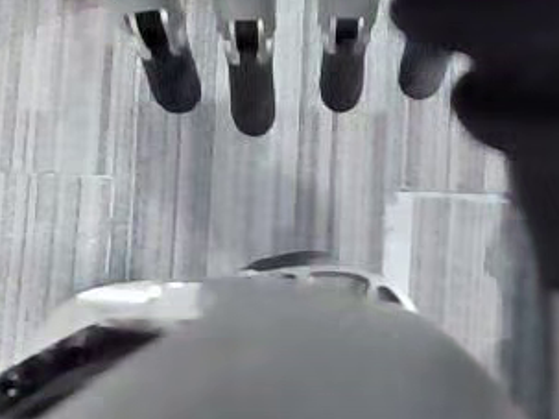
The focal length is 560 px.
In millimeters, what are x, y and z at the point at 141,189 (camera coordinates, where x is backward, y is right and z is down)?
(-642, -157, -23)

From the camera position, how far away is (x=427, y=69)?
0.170 m

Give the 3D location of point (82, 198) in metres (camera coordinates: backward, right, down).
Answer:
(-0.647, -0.225, -0.012)

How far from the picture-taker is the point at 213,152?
0.639 m

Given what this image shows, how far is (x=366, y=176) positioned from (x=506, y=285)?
0.192 metres

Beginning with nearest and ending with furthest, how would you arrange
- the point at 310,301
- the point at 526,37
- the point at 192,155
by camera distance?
the point at 526,37, the point at 310,301, the point at 192,155

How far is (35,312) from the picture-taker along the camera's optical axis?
0.641 metres

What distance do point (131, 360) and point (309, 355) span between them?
2.6cm

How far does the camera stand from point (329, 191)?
625mm

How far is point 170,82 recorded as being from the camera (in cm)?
16.5

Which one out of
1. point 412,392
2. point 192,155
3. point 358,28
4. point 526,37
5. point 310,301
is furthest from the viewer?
point 192,155

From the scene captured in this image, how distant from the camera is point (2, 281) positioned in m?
0.647

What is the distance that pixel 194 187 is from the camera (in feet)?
2.092

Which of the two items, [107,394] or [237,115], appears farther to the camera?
[237,115]

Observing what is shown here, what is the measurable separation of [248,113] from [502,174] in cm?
49.4

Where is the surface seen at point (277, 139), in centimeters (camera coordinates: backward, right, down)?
(-63.4, -0.1, -7.9)

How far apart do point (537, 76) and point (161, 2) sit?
10.1cm

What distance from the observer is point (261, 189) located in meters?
0.631

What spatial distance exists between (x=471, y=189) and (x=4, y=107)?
1.781 feet

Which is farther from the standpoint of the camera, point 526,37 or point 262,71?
point 262,71

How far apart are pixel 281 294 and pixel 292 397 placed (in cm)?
3.1

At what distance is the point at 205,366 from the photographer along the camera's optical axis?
0.251 ft

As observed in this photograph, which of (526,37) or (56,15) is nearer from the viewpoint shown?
(526,37)
